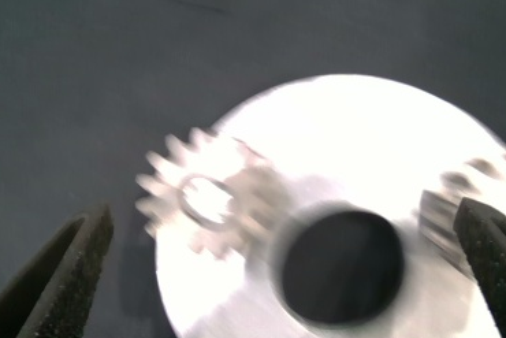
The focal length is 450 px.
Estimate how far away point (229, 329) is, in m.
0.170
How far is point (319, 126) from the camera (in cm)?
15.4
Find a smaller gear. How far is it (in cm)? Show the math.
Location: (216, 196)
Edge pixels: (156, 173), (276, 218)
Apparent size = sqrt((276 - 156)^2 + (218 - 173)^2) = 128 px
True size ≈ 4.5 cm
Depth = focal length * true size / apparent size = 450 * 4.5 / 128 = 15.8 cm
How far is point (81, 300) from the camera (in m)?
0.103
